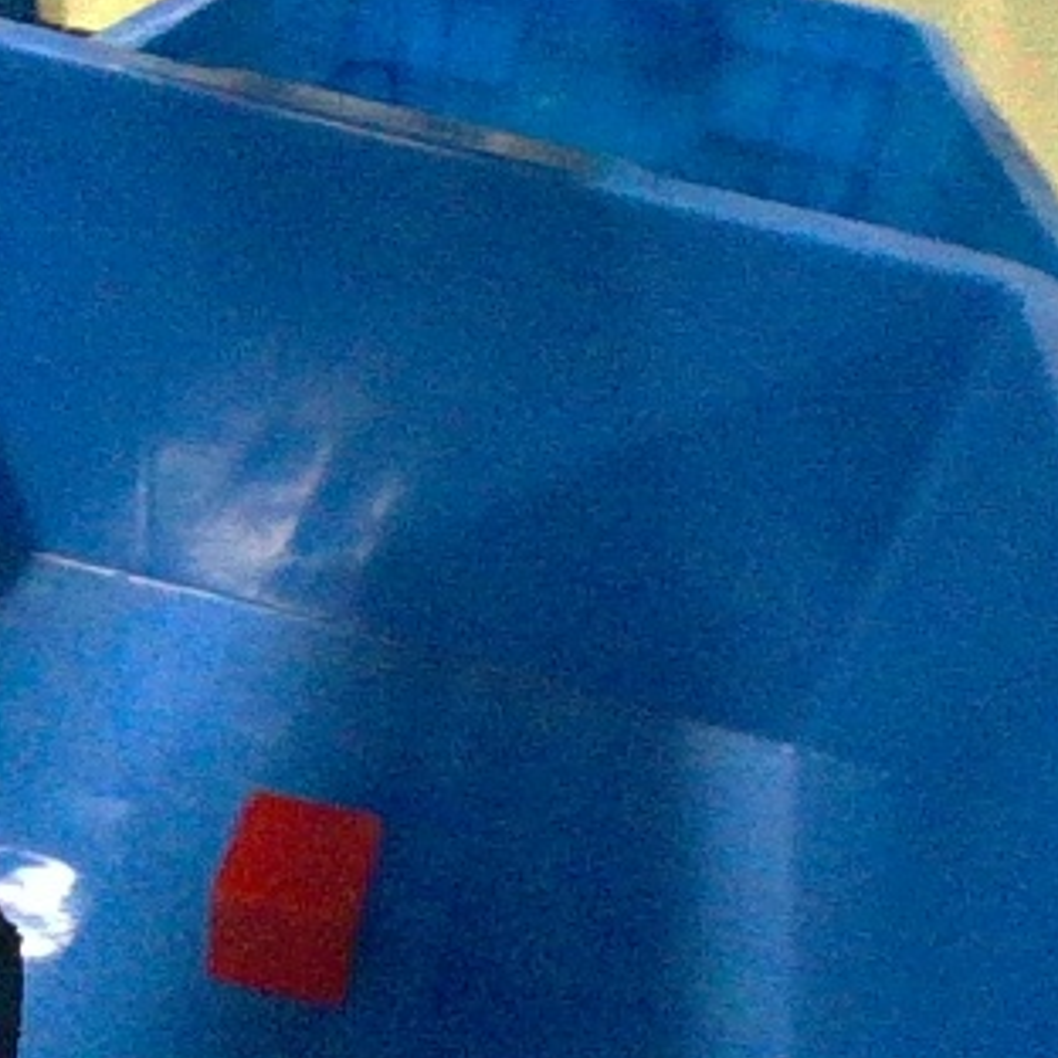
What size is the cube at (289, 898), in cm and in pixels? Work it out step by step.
Real size ≈ 4.9 cm
Opposite edges: (267, 991), (314, 800)
Apparent size = √((314 - 267)² + (991 - 800)²) = 197 px
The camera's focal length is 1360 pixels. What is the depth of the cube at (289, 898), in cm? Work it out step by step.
Distance from the camera = focal length × real size / apparent size = 1360 × 4.9 / 197 = 33.8 cm
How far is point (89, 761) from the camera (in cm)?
39.6
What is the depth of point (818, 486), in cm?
39.2
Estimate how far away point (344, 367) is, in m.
0.402
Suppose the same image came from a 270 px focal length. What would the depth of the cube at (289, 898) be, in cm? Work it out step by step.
Distance from the camera = focal length × real size / apparent size = 270 × 4.9 / 197 = 6.7 cm
